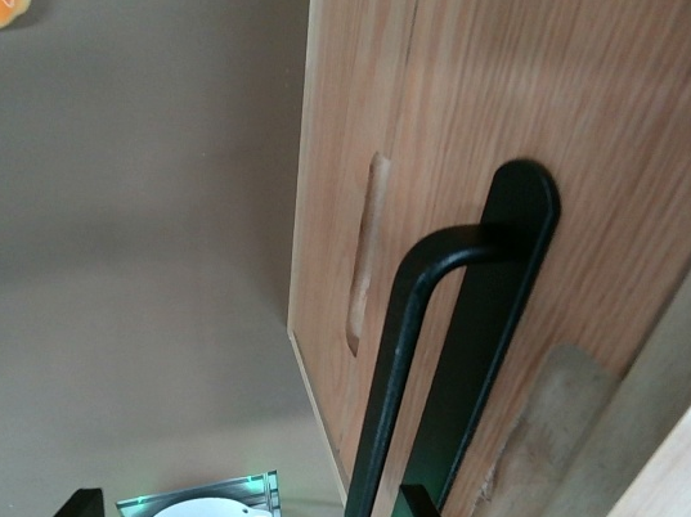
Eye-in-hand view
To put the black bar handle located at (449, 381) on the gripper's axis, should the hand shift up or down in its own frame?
The gripper should go up.

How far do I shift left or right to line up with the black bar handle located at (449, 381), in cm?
Best guess: 7.4 cm right.

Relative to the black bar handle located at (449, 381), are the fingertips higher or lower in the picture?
In the picture, the fingertips appear lower than the black bar handle located at (449, 381).

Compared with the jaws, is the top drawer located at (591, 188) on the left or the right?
That's right.

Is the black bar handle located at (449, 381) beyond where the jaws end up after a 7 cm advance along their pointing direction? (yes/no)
no

